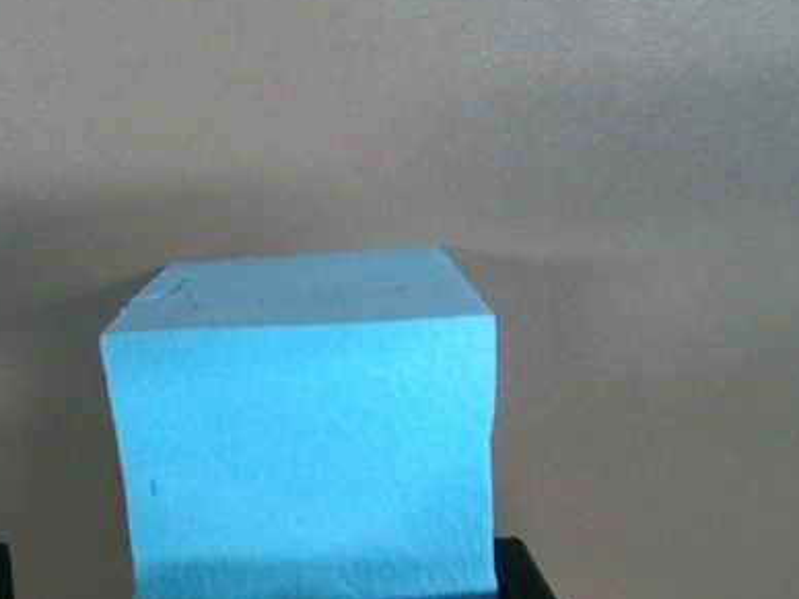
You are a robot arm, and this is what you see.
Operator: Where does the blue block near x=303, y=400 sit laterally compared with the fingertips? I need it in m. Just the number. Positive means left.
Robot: -0.011
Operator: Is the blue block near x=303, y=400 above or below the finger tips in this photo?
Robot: above
